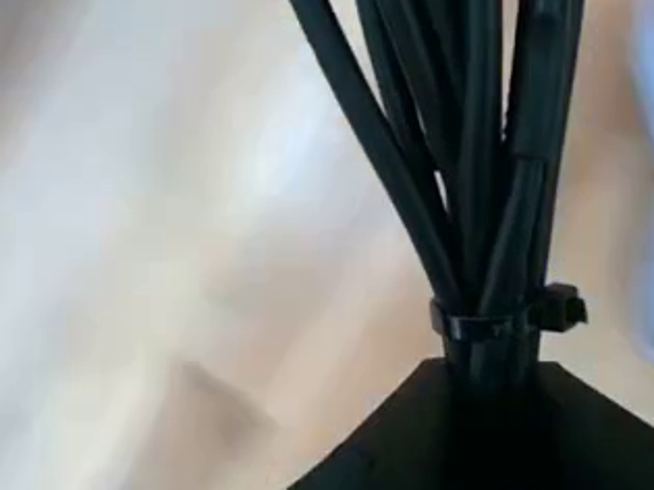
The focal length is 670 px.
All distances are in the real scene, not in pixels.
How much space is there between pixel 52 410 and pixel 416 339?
126mm

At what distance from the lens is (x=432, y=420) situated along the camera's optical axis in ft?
0.264

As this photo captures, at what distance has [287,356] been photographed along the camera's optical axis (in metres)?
0.220

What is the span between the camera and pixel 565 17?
3.26 inches

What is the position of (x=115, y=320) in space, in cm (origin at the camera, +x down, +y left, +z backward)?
(2.5, 6.8, -23.5)

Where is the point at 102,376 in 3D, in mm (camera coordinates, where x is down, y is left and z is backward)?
(44, 73, -236)

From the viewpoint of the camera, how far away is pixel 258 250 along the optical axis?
222 mm

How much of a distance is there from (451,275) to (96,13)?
0.187 meters

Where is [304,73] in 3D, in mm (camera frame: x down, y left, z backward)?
(-54, 6, -217)

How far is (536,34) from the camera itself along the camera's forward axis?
8.4 cm

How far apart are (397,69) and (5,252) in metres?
0.193

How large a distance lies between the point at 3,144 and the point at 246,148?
0.083 m

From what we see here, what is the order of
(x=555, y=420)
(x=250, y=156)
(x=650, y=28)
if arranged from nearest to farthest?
(x=555, y=420) → (x=650, y=28) → (x=250, y=156)

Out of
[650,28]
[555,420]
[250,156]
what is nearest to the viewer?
[555,420]

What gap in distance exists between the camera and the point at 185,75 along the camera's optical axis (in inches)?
8.95

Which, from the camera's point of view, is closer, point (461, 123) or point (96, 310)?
point (461, 123)

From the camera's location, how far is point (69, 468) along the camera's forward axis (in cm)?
24.0

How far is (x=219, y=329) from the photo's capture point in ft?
0.741

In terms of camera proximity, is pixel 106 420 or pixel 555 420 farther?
pixel 106 420

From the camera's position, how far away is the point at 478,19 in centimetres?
8.6

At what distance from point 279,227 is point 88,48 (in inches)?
3.37

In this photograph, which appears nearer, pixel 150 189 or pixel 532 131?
pixel 532 131

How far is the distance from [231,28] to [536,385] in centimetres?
17.0
